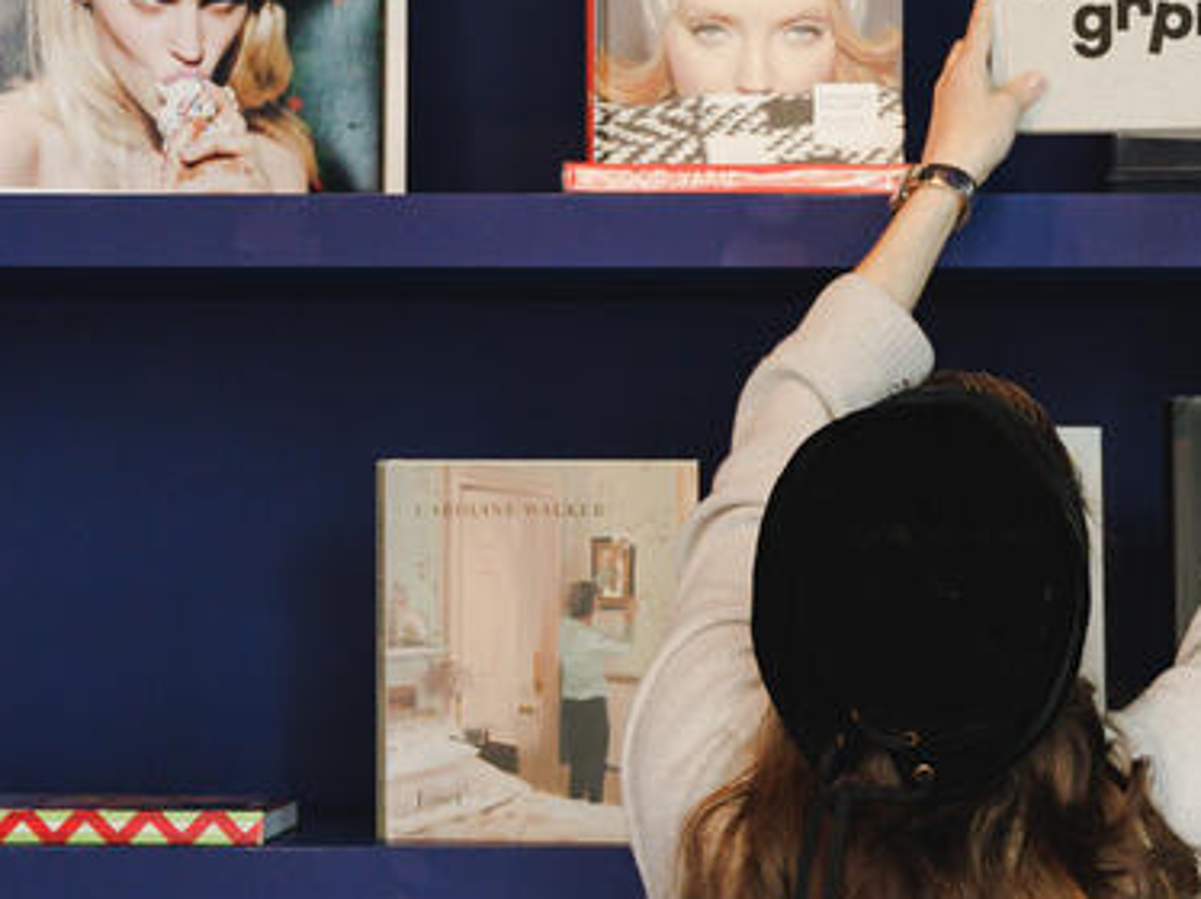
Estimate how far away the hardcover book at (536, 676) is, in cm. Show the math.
Endpoints: (536, 461), (536, 846)
Real span ≈ 29.0 cm
Apparent span = 846 - 461 = 385 px
Focal length ≈ 2720 px
Depth = focal length × real span / apparent span = 2720 × 29.0 / 385 = 204.9 cm
